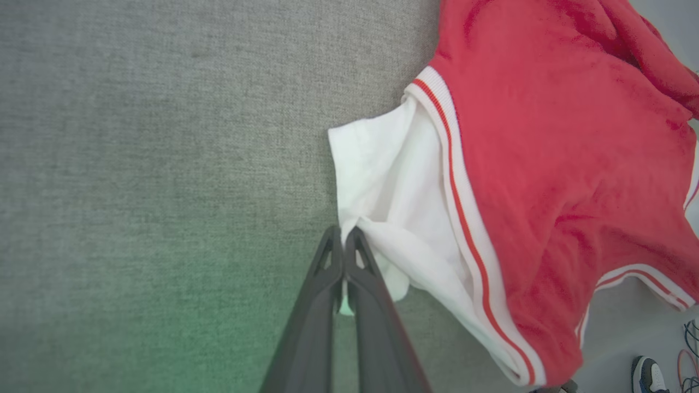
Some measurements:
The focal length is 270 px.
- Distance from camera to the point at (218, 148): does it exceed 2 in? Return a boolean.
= true
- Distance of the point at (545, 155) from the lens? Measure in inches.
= 7
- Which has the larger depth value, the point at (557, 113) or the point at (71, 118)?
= point at (557, 113)
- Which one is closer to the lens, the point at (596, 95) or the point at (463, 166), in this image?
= point at (463, 166)
